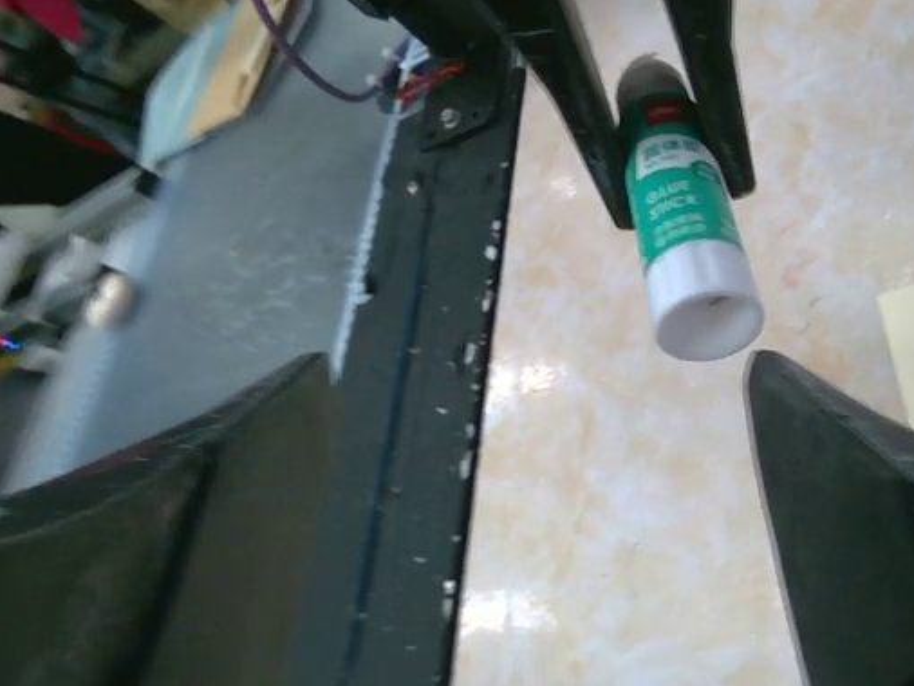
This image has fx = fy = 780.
how far is the hand from the glue stick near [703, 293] at the finger tips
In metres, please. Round it. That's about 0.04 m.
